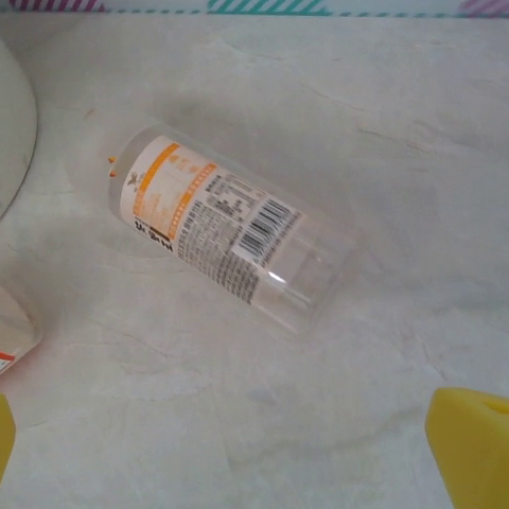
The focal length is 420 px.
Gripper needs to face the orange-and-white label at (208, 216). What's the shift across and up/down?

Left by 0.3 centimeters, up by 0.7 centimeters.

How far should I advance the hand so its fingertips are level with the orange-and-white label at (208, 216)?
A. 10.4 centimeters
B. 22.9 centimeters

A

